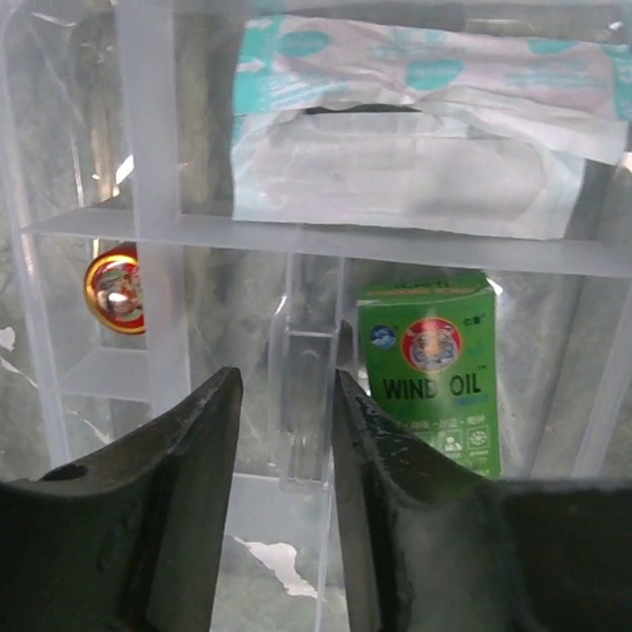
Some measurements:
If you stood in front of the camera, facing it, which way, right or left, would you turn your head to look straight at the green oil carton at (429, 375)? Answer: left
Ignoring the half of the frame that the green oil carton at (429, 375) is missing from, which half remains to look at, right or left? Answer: right
